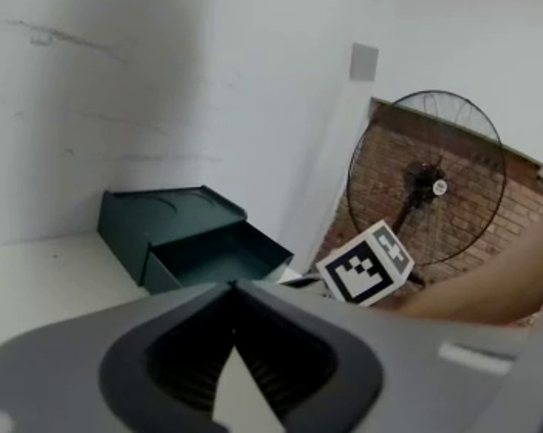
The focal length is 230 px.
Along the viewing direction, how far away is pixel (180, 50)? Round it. 30 cm
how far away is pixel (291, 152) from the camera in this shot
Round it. 93 cm
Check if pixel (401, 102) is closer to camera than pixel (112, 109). No
